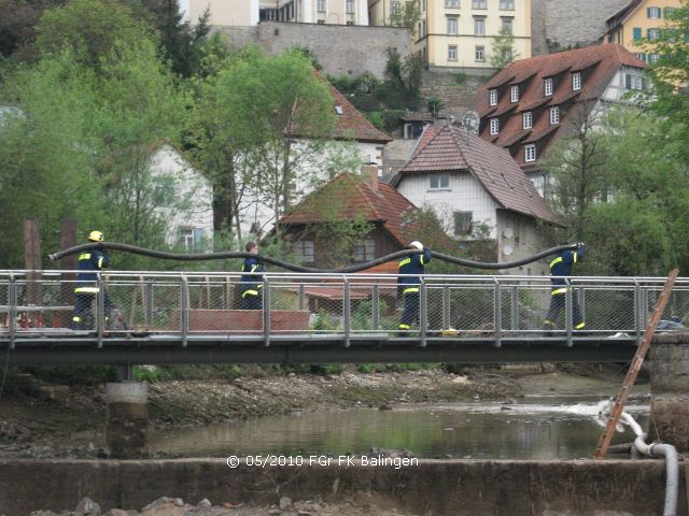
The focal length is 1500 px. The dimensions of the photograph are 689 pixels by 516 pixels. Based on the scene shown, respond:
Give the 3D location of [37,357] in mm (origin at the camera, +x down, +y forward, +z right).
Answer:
(1538, 23156, -4748)

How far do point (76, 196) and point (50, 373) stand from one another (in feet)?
18.3

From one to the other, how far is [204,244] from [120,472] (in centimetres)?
2253

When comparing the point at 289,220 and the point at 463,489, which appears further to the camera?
the point at 289,220

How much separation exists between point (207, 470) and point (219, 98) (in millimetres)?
38988

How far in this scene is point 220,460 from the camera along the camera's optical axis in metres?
21.3

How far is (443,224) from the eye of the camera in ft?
197

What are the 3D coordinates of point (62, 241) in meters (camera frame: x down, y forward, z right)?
(-0.33, 29.53, -5.55)

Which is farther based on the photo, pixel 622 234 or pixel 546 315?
pixel 622 234

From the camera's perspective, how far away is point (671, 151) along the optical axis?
157 feet

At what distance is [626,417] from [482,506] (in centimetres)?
684

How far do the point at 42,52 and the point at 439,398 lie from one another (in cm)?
3637

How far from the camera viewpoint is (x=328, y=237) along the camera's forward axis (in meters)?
60.4

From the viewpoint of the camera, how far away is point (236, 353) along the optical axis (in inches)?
942

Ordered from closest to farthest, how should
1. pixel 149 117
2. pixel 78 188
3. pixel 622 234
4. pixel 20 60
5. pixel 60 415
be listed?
pixel 60 415 < pixel 78 188 < pixel 149 117 < pixel 622 234 < pixel 20 60

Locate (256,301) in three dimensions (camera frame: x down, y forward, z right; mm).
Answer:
(698, 23984, -1404)

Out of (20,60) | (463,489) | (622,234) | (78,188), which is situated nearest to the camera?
(463,489)

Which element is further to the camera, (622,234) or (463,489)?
(622,234)

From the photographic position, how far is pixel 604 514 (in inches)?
818

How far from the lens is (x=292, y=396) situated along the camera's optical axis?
38.3 meters

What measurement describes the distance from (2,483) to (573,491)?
26.2 ft

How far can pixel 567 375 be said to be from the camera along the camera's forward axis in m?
48.5

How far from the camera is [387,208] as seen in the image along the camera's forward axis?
66125mm
